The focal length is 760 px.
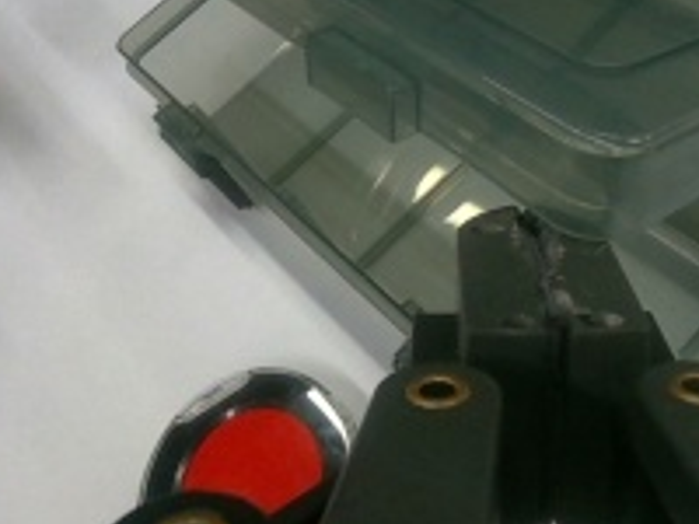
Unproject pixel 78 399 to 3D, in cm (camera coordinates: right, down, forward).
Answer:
(-8.0, 4.2, 24.1)

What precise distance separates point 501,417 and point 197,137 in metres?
0.17

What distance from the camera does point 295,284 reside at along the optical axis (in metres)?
0.23

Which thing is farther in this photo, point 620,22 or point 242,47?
point 242,47

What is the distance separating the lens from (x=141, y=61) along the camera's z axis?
0.25m

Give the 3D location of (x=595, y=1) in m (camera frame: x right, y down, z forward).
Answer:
(0.077, -0.082, 0.232)

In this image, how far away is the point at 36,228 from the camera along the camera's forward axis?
289 mm

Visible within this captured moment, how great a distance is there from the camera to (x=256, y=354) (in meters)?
0.22

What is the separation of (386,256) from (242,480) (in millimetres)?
71

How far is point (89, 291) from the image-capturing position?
0.26 m

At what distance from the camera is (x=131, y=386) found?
9.25 inches

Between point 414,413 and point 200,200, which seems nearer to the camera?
point 414,413

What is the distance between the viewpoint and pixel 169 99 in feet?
0.75

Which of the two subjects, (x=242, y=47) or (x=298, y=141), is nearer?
(x=298, y=141)

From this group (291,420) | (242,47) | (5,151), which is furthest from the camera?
(5,151)

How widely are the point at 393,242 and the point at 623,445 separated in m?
0.14

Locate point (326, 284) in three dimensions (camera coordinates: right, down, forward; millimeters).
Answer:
(-6, 7, 222)

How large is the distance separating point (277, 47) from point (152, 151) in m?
0.06

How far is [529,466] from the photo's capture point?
8.2 centimetres

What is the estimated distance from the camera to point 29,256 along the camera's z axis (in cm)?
28.4

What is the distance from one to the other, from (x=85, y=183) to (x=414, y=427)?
24.5 centimetres

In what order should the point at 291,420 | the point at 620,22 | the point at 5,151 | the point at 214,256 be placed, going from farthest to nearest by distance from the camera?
the point at 5,151 > the point at 214,256 > the point at 620,22 > the point at 291,420

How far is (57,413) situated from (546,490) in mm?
193
